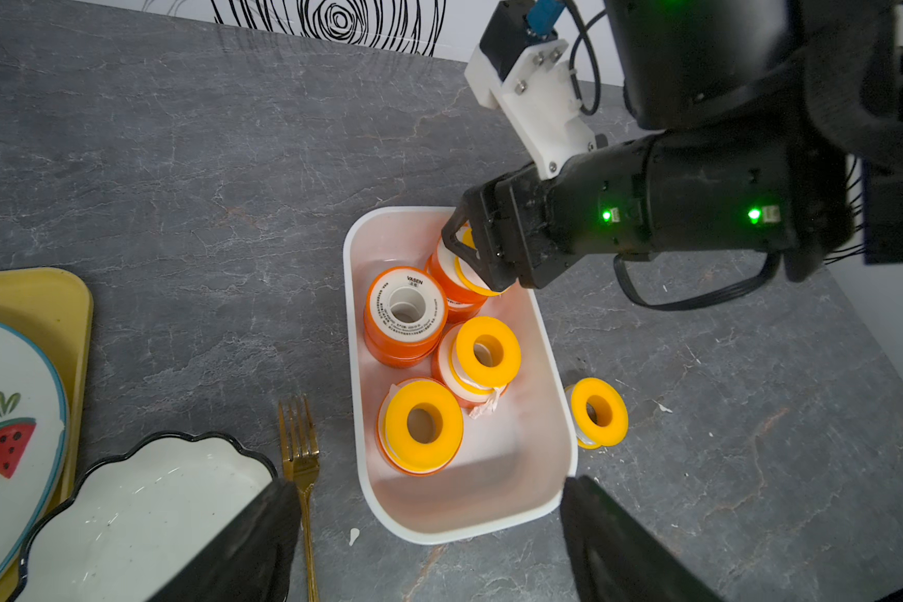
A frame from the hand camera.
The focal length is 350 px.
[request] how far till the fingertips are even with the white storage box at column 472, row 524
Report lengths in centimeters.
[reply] about 7.8 cm
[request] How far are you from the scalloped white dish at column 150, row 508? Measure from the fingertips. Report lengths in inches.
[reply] about 9.7 in
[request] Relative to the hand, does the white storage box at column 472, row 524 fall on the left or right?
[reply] right
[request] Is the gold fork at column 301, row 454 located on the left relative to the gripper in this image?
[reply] yes
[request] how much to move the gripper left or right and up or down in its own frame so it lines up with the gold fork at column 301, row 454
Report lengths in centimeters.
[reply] left 9.9 cm; down 13.8 cm
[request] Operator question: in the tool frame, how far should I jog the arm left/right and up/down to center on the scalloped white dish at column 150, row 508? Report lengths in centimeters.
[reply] left 18.7 cm; down 13.7 cm
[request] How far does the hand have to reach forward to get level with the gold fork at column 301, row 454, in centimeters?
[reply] about 12.7 cm
